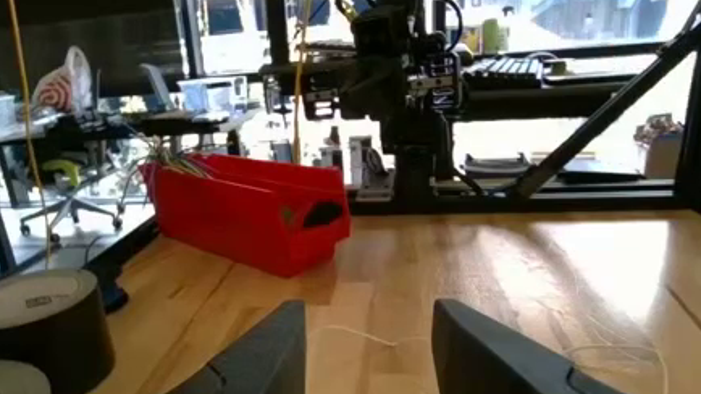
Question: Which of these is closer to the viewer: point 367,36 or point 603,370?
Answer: point 603,370

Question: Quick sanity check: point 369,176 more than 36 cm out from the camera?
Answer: yes

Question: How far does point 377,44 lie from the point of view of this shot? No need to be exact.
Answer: 59 cm

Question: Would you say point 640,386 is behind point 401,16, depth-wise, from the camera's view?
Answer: no

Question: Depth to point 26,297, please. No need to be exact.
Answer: 37 cm

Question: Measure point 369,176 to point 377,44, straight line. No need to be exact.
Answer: 30 cm

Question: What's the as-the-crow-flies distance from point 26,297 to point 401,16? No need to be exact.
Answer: 46 cm

